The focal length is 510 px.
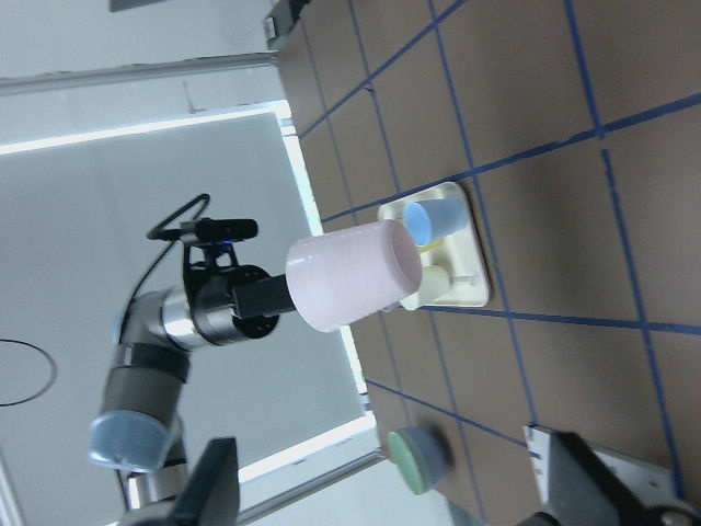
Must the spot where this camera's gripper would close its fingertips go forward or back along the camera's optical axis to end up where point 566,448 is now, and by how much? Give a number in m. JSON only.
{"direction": "back", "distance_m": 0.028}

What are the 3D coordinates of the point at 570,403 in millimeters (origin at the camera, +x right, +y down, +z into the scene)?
(325, 211, 762)

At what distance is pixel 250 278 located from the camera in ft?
1.624

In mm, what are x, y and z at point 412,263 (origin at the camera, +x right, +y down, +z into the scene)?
(48, 0, 410)

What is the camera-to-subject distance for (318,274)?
41.3 cm

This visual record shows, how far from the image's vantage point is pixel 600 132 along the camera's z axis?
0.595 metres

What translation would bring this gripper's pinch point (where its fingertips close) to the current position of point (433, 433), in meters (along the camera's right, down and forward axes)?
(0.175, 0.338, 1.022)

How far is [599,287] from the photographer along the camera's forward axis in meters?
0.656

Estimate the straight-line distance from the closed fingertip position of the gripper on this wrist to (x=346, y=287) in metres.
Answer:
0.248

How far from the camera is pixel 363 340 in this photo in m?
1.418

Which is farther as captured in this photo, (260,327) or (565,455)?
(260,327)

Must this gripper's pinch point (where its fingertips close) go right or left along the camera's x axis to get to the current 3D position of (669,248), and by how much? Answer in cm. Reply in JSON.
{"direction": "right", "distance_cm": 33.6}

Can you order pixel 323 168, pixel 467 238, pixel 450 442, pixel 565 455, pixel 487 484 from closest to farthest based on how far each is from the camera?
pixel 565 455 → pixel 467 238 → pixel 487 484 → pixel 450 442 → pixel 323 168

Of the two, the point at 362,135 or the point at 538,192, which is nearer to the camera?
the point at 538,192

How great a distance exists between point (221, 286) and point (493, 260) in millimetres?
489

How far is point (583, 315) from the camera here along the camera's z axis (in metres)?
0.692

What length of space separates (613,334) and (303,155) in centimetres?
99.7

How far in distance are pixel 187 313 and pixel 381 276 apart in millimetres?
230

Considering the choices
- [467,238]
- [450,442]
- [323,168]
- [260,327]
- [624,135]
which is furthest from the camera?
[323,168]

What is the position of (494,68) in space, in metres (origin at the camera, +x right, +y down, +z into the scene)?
(0.199, -0.273, 0.716)

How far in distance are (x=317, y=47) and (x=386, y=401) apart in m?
0.919

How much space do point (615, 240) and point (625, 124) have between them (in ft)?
0.452

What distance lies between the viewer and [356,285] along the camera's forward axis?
0.401m

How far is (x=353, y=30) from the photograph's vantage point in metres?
1.025

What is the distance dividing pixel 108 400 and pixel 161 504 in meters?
0.147

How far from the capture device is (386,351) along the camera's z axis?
4.259ft
